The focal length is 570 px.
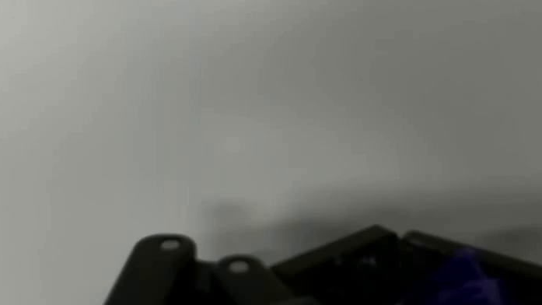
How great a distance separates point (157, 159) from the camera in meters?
0.175

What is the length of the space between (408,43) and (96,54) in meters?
0.089

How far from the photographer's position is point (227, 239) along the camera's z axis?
178mm

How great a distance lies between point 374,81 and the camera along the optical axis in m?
0.158

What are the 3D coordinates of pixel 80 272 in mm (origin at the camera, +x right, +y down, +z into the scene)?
(-64, 40, 190)

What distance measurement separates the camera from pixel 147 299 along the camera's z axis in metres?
0.110

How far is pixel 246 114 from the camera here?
167 mm

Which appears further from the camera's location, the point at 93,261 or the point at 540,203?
the point at 93,261

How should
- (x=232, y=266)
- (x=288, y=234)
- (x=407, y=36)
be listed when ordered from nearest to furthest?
1. (x=232, y=266)
2. (x=407, y=36)
3. (x=288, y=234)

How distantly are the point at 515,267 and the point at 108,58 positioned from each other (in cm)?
12.2

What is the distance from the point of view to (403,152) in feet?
0.533

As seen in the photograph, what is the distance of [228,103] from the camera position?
0.167 metres

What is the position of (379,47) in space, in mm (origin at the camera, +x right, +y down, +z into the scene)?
(29, -29, 156)

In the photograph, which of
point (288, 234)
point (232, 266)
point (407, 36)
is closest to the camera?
point (232, 266)

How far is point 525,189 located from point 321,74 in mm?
66

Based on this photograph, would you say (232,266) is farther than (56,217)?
No

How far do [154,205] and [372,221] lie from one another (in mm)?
71

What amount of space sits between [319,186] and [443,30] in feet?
0.182

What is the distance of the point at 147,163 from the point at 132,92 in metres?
0.022

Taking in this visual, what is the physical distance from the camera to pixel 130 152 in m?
0.176

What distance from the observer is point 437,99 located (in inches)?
6.18

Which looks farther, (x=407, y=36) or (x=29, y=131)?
(x=29, y=131)

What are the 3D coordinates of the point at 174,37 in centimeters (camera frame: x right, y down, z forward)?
(-2.7, -3.3, 16.4)
